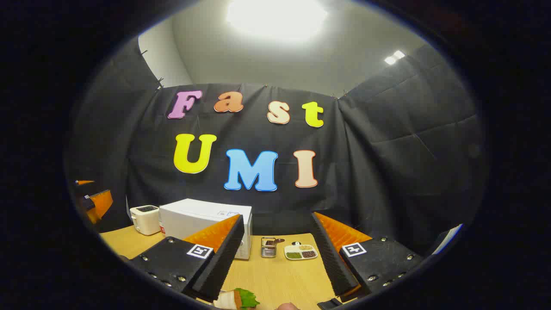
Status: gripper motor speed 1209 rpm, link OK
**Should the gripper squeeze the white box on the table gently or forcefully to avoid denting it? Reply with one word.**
Gently

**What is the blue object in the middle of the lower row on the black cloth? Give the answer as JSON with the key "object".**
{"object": "letter M"}

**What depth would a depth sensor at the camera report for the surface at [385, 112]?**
0.665 m

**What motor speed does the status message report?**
The reported gripper motor speed is 1209 rpm.

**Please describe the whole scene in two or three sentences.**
A fisheye view shows a two-fingered gripper with black and orange fingers reaching over a light wooden table that holds a white box and several small items. Behind the table hangs a black cloth with large colorful letters spelling "Fast UMI". A bright light shines from the ceiling above.

